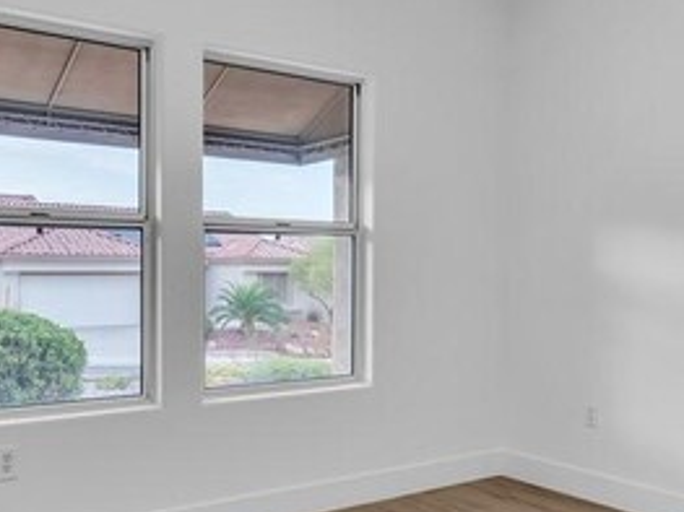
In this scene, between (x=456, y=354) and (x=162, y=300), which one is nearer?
(x=162, y=300)

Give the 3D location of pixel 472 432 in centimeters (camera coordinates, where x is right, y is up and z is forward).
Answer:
(73, -99, 452)

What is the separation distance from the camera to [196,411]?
11.5ft

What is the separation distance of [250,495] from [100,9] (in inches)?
86.2

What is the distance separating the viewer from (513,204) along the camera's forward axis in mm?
4601

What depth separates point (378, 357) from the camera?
413 centimetres

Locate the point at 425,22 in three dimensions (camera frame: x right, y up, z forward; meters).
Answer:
(0.45, 1.25, 4.30)

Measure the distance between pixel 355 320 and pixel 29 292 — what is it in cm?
162

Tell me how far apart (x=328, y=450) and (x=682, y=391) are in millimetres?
1690

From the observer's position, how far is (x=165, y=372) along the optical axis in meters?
3.43

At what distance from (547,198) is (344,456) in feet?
5.79

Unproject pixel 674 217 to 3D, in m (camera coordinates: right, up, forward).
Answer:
(1.57, 0.18, 3.79)

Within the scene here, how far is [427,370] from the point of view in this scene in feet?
14.2

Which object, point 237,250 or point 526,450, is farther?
point 526,450

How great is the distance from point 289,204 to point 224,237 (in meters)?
0.41

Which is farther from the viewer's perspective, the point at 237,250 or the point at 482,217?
the point at 482,217

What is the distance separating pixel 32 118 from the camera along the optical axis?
3.26m

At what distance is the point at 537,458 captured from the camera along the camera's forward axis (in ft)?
14.5

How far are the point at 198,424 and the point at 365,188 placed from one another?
4.79 ft

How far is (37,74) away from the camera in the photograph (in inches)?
129

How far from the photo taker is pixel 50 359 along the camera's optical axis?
3.28 meters
